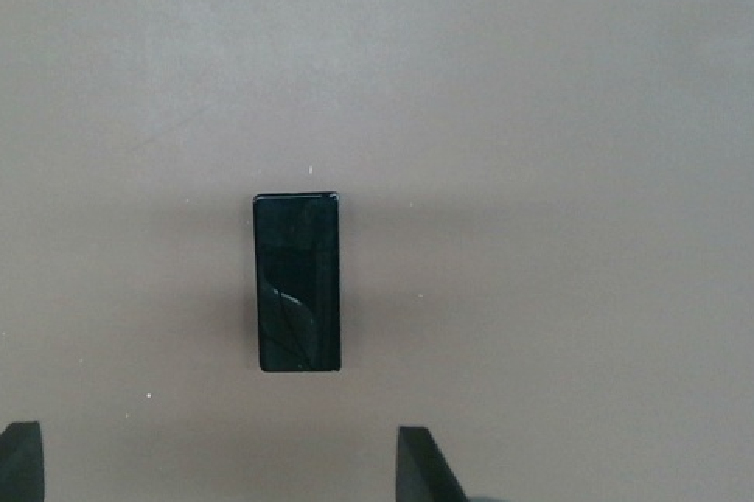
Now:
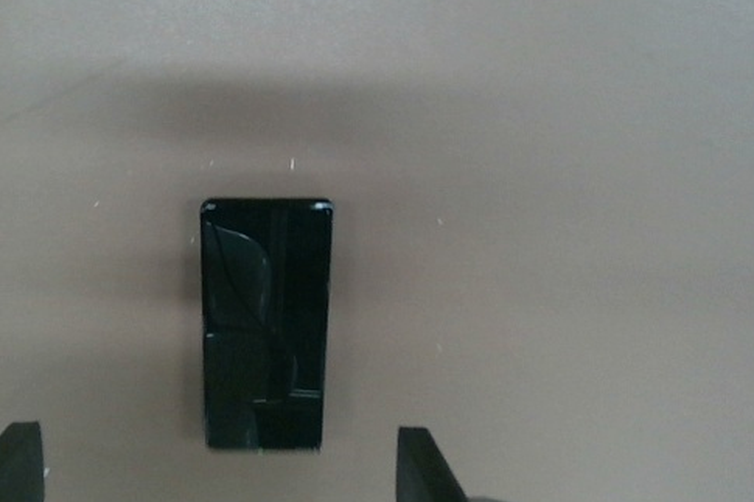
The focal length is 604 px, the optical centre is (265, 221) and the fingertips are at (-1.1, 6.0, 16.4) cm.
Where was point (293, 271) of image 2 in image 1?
[315, 243]
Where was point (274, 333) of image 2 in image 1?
[304, 287]
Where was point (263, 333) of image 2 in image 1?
[297, 286]
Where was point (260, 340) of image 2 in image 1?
[295, 292]
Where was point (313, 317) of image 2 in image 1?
[330, 273]
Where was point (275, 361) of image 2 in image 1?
[306, 305]
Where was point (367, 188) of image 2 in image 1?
[362, 184]
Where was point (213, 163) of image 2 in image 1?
[260, 171]
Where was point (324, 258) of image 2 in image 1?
[335, 232]
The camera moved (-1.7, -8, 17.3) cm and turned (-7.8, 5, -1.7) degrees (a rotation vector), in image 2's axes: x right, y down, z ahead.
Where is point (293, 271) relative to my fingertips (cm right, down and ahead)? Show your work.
Match in image 1: (315, 243)
Lens distortion: small
Without the rotation = (315, 243) rotated by (7.8, -5, 1.7) degrees = (263, 161)
Disparity in y = 161 − 271 = -110 px
Pixels from centre = 161 − 221 = -60 px
Depth = (focal length × move down − pixels from centre × move ahead) ÷ disparity = (604 × (-8) − (-60) × 17.3) ÷ (-110) = (-4832 − (-1038)) ÷ (-110) = -3794 ÷ (-110) = 34.5 cm
Right of the camera = (x − centre x) × depth ÷ focal length = (293 − 265) × 34.5 ÷ 604 = 1.6 cm
Down from the camera = (y − centre y) × depth ÷ focal length = (271 − 221) × 34.5 ÷ 604 = 2.9 cm
Offset = (right, down, depth) − fingertips = (1.6, 2.9, 34.5) − (-1.1, 6.0, 16.4) = (2.7, -3.1, 18.1) cm
Between the fingers? no
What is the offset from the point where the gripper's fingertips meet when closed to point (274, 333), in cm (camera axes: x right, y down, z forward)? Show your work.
Match in image 1: (304, 287)
Lens distortion: small
Without the rotation = (304, 287) rotated by (7.8, -5, 1.7) degrees = (250, 205)
Disparity in y = 205 − 333 = -128 px
Pixels from centre = 205 − 221 = -16 px
Depth = (focal length × move down − pixels from centre × move ahead) ÷ disparity = (604 × (-8) − (-16) × 17.3) ÷ (-128) = (-4832 − (-276.8)) ÷ (-128) = -4555.2 ÷ (-128) = 35.6 cm
Right of the camera = (x − centre x) × depth ÷ focal length = (274 − 265) × 35.6 ÷ 604 = 0.5 cm
Down from the camera = (y − centre y) × depth ÷ focal length = (333 − 221) × 35.6 ÷ 604 = 6.6 cm
Offset = (right, down, depth) − fingertips = (0.5, 6.6, 35.6) − (-1.1, 6.0, 16.4) = (1.6, 0.6, 19.2) cm
Between the fingers? no
